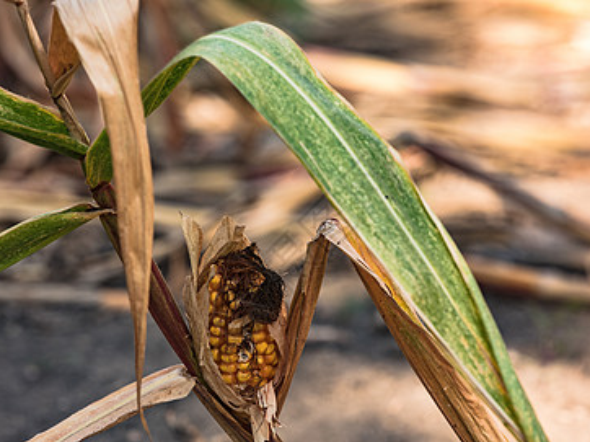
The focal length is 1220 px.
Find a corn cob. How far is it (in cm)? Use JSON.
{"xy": [243, 318], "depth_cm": 67.7}
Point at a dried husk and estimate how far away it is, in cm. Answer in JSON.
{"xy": [201, 325], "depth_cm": 66.9}
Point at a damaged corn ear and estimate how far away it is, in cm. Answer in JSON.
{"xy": [237, 322], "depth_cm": 67.7}
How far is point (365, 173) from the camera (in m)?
0.58
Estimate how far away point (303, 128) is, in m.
0.57
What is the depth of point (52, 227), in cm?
63.2
